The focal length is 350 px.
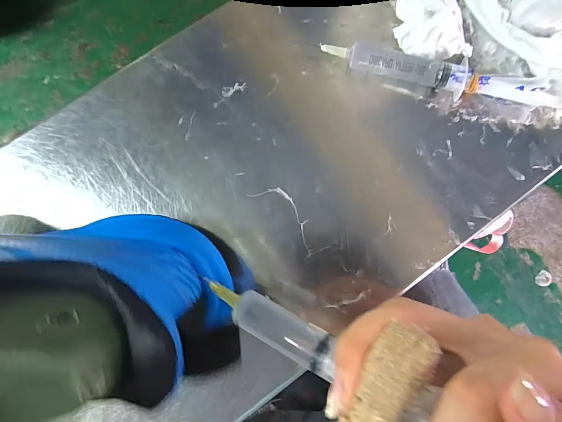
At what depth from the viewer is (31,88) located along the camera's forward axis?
288mm

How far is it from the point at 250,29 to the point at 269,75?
3.8cm

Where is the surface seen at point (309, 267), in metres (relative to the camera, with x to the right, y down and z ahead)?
(0.019, 0.036, 0.224)

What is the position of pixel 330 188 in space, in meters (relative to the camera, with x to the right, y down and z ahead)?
(0.034, -0.015, 0.230)

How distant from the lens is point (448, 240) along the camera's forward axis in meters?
0.218

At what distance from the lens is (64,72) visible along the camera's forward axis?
11.41 inches

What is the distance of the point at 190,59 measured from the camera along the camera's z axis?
25.1 centimetres

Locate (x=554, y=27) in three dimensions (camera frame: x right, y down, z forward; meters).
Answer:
(0.173, -0.116, 0.201)

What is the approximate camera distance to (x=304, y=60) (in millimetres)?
241

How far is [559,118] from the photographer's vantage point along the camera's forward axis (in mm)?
218

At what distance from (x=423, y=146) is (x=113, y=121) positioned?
8.32 inches

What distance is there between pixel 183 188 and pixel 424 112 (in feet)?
0.564

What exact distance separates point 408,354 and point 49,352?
0.372 ft

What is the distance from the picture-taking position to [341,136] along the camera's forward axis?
0.764ft

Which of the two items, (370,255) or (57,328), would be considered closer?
(57,328)

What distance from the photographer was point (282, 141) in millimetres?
237

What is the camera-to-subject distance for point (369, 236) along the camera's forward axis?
0.734 feet

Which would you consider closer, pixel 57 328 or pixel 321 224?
pixel 57 328

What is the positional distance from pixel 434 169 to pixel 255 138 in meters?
0.123

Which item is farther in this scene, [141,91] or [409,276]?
[141,91]
